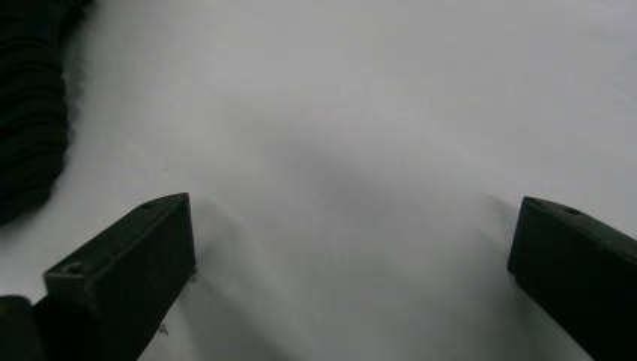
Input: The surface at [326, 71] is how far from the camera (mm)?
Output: 141 mm
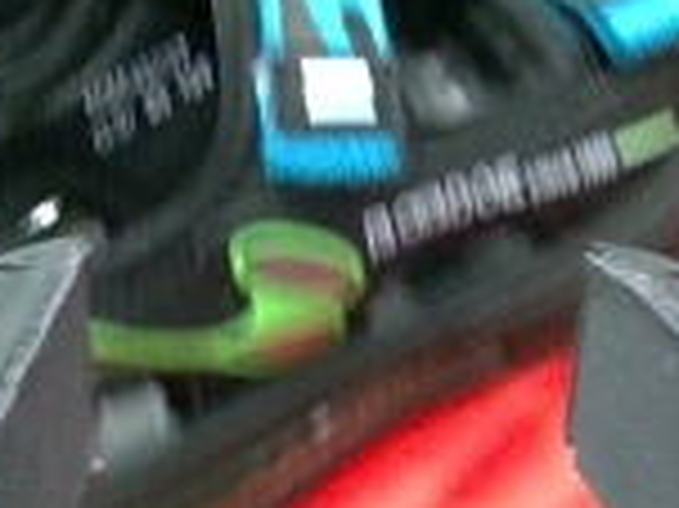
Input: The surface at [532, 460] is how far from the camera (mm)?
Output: 184 mm
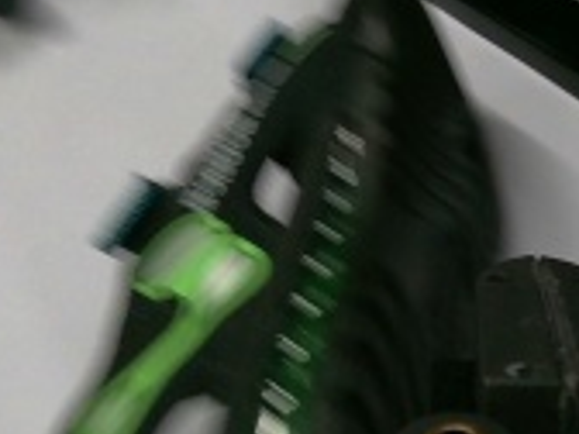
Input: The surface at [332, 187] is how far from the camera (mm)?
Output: 153 mm
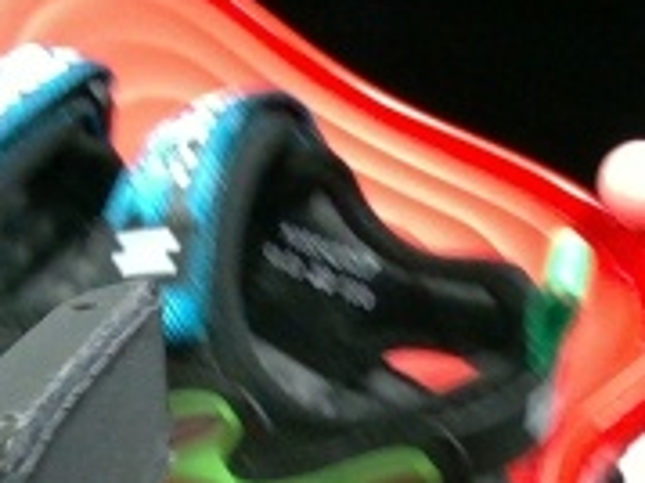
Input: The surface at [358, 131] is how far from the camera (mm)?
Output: 311 mm
